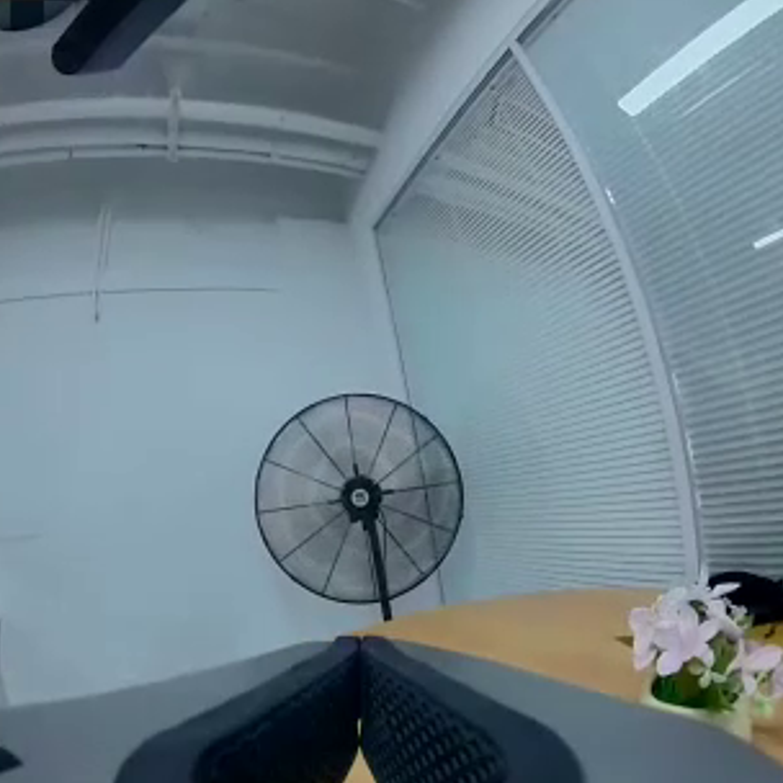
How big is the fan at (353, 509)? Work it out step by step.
Physical span ≈ 76.7 cm
Endpoints: (320, 593), (396, 404)
Span in pixels = √((396 - 320)² + (593 - 404)²) = 204 px
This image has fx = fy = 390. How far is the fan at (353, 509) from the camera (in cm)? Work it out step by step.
Depth = focal length · physical span / span in pixels = 390 · 76.7 / 204 = 146.6 cm
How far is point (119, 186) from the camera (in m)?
1.760
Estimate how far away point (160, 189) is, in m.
1.844
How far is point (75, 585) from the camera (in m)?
1.355
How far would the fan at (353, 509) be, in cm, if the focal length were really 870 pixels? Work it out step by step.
Depth = focal length · physical span / span in pixels = 870 · 76.7 / 204 = 327.1 cm
